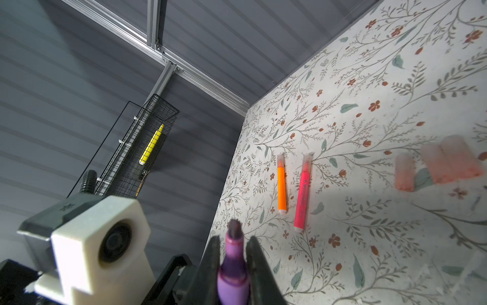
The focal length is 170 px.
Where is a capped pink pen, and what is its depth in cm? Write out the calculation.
Pixel: (302, 195)
Edge pixels: (298, 230), (309, 153)
Span in pixels = √((309 − 298)² + (230 − 153)²) = 78 px
True span ≈ 13.3 cm
Depth = focal length × true span ÷ span in pixels = 170 × 13.3 ÷ 78 = 29.0 cm
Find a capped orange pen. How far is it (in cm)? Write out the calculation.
Pixel: (281, 190)
Edge pixels: (281, 154), (282, 213)
Span in pixels = √((282 − 281)² + (213 − 154)²) = 59 px
True span ≈ 13.1 cm
Depth = focal length × true span ÷ span in pixels = 170 × 13.1 ÷ 59 = 37.7 cm
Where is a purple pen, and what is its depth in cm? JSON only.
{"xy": [233, 279], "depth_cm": 6.5}
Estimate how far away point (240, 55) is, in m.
0.615
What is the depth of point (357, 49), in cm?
34.4
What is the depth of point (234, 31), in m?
0.544
